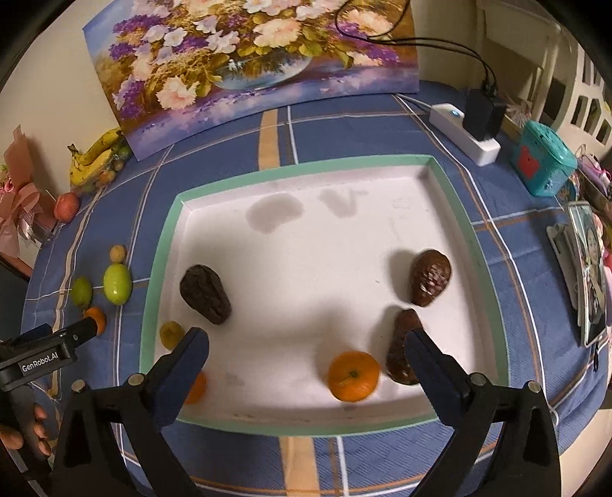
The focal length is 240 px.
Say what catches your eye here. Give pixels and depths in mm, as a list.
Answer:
- white tray [152,306]: 187 mm
- orange [354,376]: 132 mm
- yellowish fruit [171,333]: 174 mm

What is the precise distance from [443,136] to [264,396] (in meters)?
0.384

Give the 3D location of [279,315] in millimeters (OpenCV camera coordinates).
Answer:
(-21, 44, 187)

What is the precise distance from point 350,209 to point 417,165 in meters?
0.093

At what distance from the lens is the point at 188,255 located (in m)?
0.231

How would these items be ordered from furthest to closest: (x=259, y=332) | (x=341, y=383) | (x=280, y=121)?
(x=280, y=121)
(x=259, y=332)
(x=341, y=383)

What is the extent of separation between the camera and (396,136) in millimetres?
266

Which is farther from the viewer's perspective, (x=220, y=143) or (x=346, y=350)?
(x=220, y=143)

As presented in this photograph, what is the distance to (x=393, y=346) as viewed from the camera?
144mm

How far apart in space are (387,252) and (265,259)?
0.361 feet

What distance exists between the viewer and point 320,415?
0.147 m

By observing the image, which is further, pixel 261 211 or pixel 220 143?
pixel 220 143

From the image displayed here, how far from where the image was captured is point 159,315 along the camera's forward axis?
19.2cm

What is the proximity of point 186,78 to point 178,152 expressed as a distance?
144mm

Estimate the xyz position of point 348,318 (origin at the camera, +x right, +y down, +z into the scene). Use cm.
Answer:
(3.4, 4.4, 17.7)

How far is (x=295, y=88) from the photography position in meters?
0.324

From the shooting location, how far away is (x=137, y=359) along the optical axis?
0.188 meters

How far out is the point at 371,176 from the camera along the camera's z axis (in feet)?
0.757
